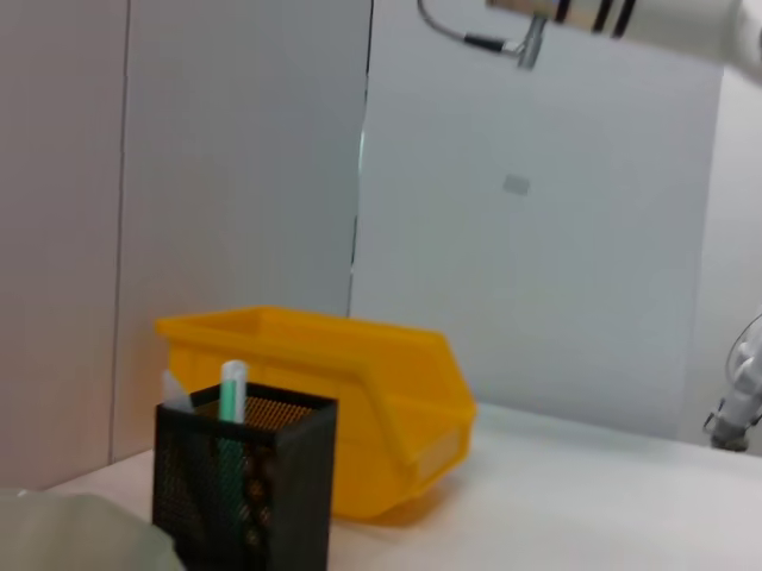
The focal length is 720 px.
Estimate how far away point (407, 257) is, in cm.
91.4
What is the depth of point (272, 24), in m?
0.715
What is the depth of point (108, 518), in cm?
36.6
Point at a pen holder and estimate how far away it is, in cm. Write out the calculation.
Location: (242, 490)
Opposite edges: (153, 474), (331, 480)
Size in pixels = sqrt((331 - 153)^2 + (480 - 474)^2) = 178 px
True size: about 9.6 cm
Distance = focal length * true size / size in pixels = 720 * 9.6 / 178 = 38.8 cm
